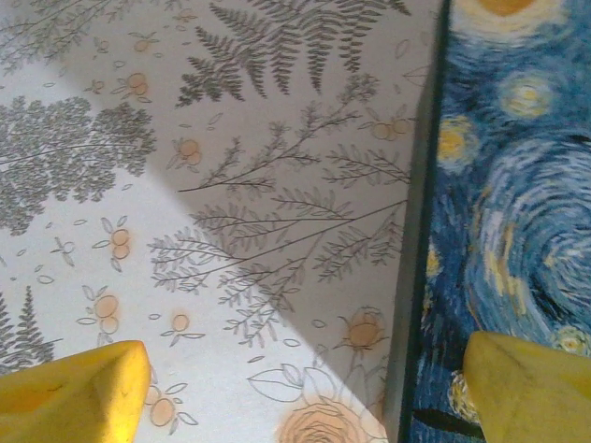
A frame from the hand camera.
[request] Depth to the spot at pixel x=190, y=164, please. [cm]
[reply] 20.2 cm
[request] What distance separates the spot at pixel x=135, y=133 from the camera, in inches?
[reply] 8.4 in
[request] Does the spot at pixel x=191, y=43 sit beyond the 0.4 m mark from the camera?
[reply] Nope
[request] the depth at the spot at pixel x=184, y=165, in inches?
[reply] 8.0 in
